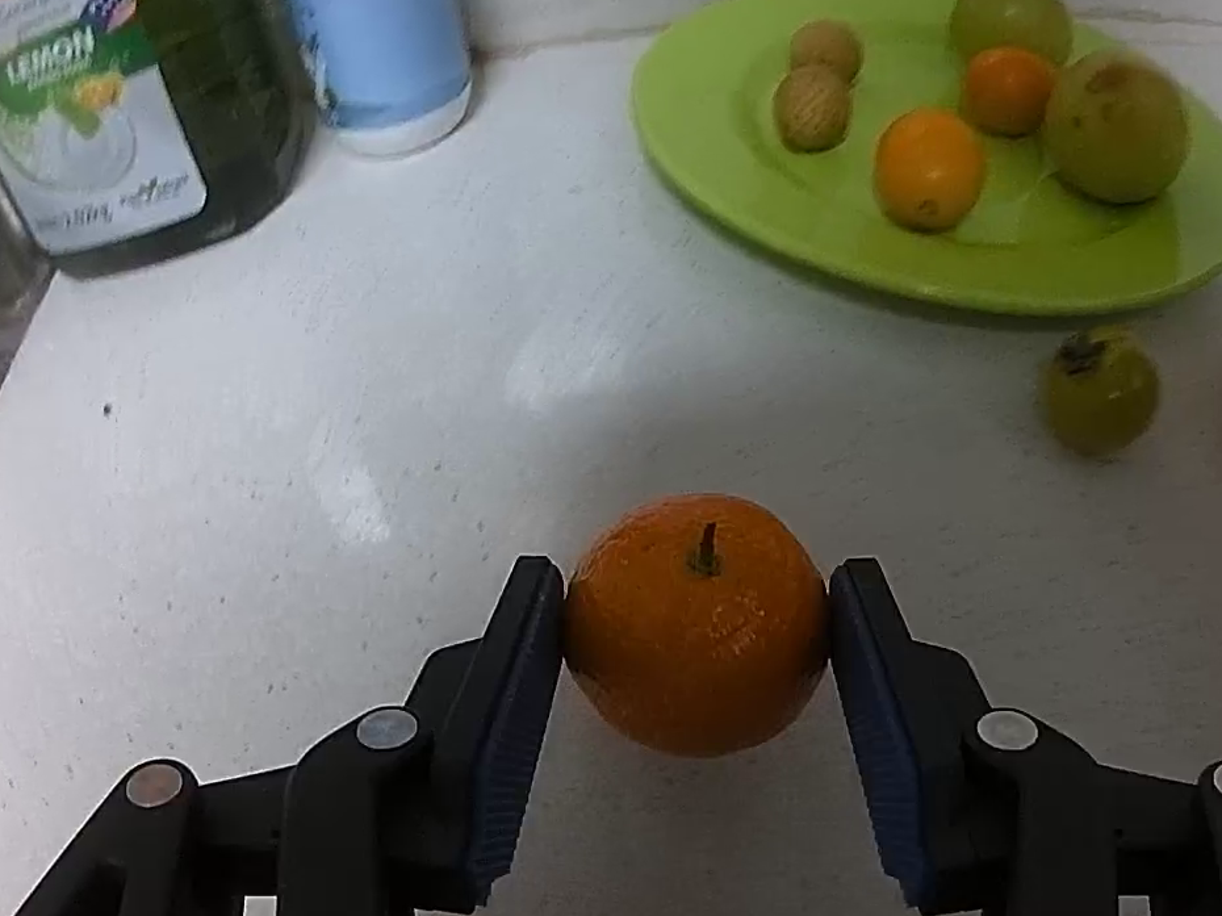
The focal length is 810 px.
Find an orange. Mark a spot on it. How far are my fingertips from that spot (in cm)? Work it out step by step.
Where the fingertips would meet: pixel (693, 583), depth ≈ 13.1 cm
Orange: pixel (695, 622), depth ≈ 9.9 cm
Forward = object depth − fingertip depth = 9.9 − 13.1 = -3.2 cm
Right of the fingertips ≈ 0.0 cm
Down from the fingertips ≈ -0.3 cm
Total distance = √(forward² + right² + down²) = √((-3.2)² + 0.0² + (-0.3)²) = 3.2 cm
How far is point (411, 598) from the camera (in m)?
0.158
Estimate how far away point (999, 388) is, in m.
0.193
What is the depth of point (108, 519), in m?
0.169
